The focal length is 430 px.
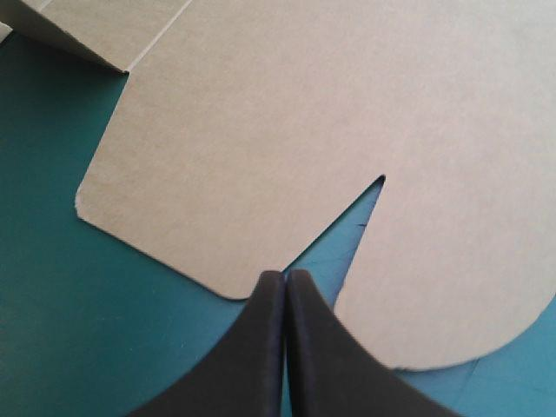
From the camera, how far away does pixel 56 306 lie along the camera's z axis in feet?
0.719

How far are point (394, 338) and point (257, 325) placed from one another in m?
0.119

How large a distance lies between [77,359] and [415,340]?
0.157 m

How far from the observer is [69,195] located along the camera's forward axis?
0.808 feet

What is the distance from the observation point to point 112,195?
235mm

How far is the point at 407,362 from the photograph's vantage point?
183mm

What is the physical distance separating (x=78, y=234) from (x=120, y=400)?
0.089m

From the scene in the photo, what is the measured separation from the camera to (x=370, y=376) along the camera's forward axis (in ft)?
0.231

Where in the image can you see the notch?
(382, 178)

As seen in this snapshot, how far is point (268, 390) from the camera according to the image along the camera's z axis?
6.6 cm

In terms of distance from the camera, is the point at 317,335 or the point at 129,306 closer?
the point at 317,335

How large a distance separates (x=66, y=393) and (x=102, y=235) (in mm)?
77

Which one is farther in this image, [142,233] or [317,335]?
[142,233]

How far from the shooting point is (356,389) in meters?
0.066

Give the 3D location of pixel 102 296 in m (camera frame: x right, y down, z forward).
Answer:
(-0.089, 0.055, 0.221)

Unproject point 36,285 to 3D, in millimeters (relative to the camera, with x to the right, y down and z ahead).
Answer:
(-125, 50, 224)

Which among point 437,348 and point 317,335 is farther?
point 437,348

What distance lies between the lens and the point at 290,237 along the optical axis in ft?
0.702
